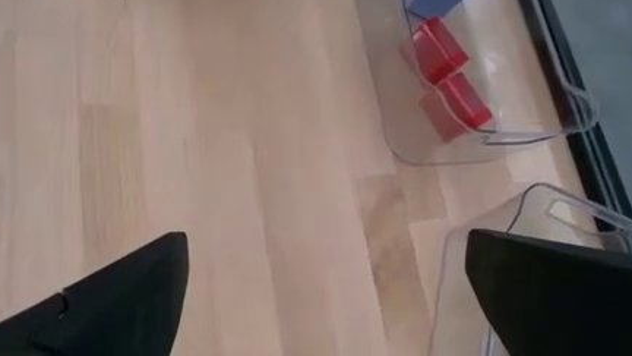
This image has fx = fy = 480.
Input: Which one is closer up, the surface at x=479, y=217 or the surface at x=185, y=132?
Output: the surface at x=185, y=132
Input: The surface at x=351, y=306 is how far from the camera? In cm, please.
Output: 40.8cm
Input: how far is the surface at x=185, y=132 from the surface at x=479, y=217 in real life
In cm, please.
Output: 29.9cm
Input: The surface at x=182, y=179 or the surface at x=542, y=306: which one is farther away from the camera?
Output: the surface at x=182, y=179
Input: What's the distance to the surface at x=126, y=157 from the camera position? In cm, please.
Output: 37.6cm
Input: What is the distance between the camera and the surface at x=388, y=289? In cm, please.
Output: 42.6cm
